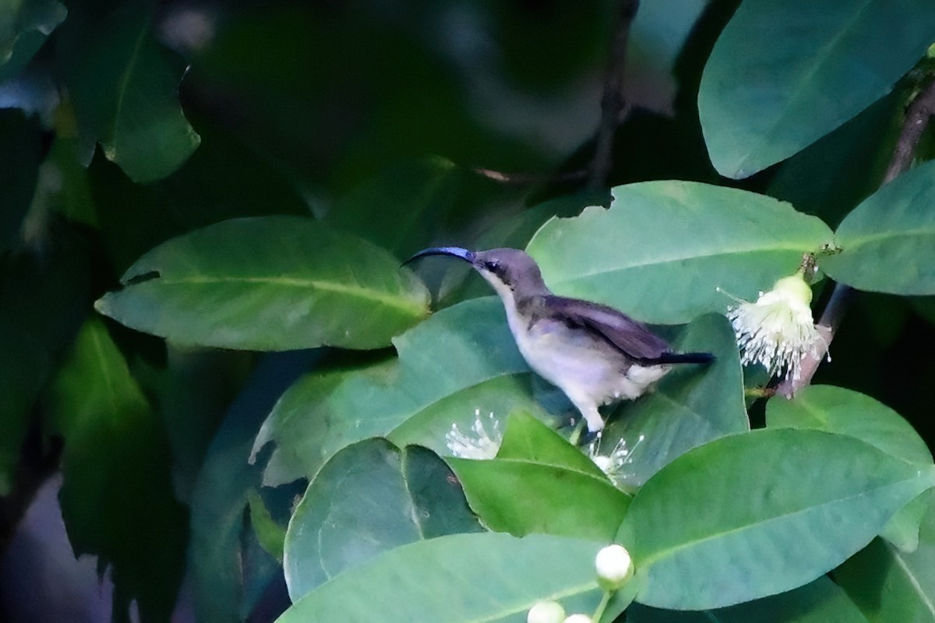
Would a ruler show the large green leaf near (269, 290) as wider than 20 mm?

yes

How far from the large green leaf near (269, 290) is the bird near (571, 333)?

112 mm

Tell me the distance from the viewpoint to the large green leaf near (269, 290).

416 mm

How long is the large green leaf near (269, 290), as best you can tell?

114 mm

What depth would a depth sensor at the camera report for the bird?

372 mm

